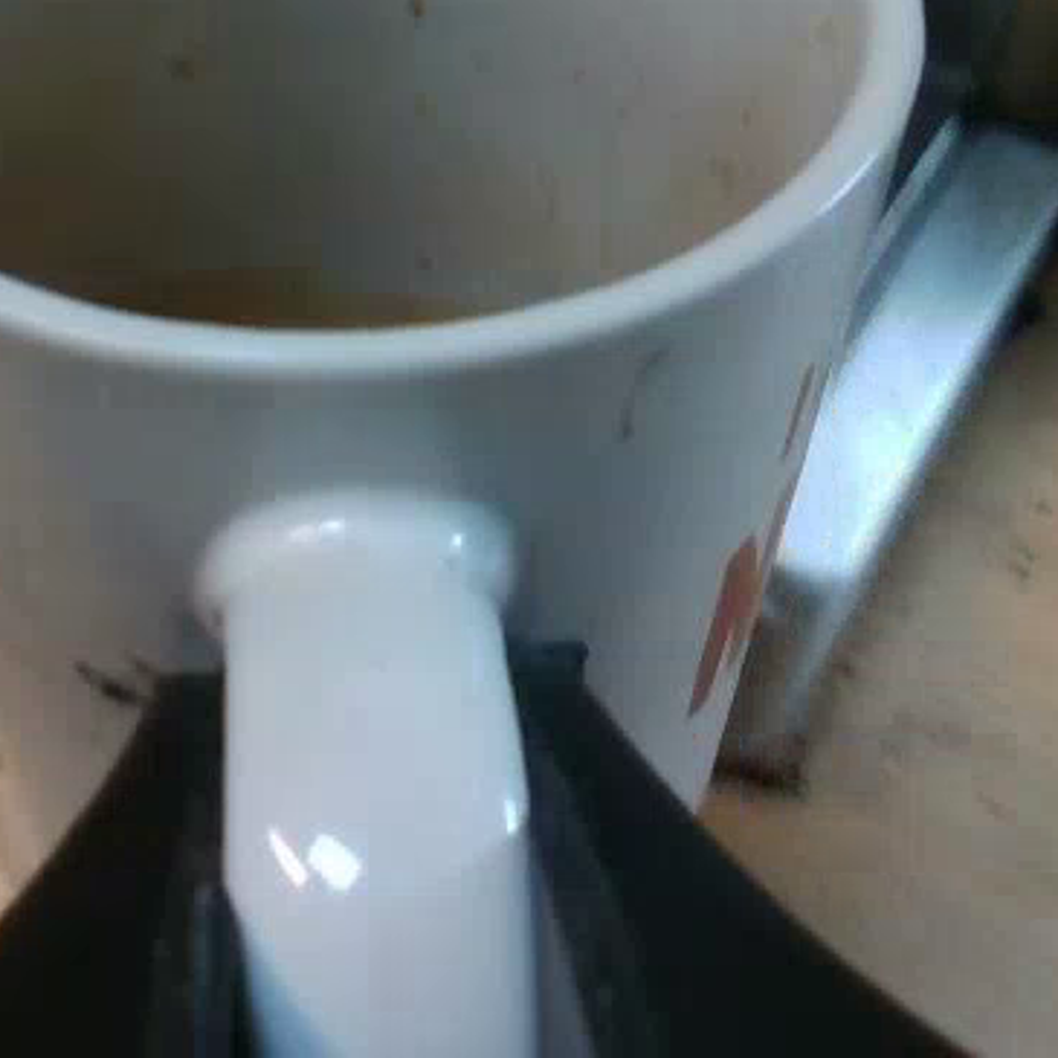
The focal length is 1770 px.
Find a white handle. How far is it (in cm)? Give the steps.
Pixel: (375, 784)
Edge pixels: (227, 787), (522, 769)
Span in the image = sqrt((522 - 227)^2 + (787 - 769)^2) = 296 px
Actual span ≈ 1.5 cm
Distance = focal length * actual span / span in the image = 1770 * 1.5 / 296 = 9.0 cm
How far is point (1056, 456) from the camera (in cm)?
37.2
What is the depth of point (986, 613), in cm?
35.1
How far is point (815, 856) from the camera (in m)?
0.321
